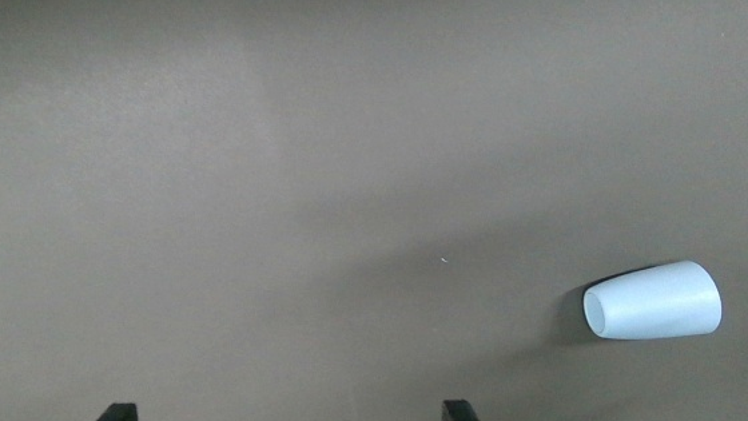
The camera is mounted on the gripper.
- Does the cup measure less than 3.3 centimetres from side to side?
- No
- Looking at this photo, what's the depth of the cup in cm?
- 51.4 centimetres
